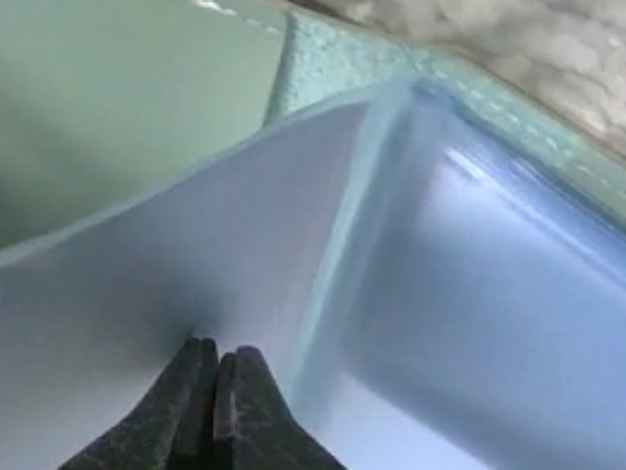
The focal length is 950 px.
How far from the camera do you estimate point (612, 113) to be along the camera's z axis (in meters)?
0.118

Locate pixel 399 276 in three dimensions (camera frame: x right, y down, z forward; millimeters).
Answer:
(14, 7, 154)

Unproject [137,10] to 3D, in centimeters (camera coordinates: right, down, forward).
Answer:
(-2.9, -3.8, 15.7)

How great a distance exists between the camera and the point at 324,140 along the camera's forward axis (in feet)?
0.476

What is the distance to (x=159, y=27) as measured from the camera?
0.156 m

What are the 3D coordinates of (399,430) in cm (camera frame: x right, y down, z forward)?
(1.5, 3.5, 17.2)

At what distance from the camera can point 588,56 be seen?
0.386ft

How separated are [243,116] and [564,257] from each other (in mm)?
59

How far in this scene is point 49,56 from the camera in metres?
0.172

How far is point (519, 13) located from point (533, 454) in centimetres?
7.0

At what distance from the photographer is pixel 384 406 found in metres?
0.172

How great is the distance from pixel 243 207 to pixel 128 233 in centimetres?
1.9

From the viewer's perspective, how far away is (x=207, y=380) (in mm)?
139

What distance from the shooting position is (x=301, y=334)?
6.87 inches

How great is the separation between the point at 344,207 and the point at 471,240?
26 millimetres

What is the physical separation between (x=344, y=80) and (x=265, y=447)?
0.062m

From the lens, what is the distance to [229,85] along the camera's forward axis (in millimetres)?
155
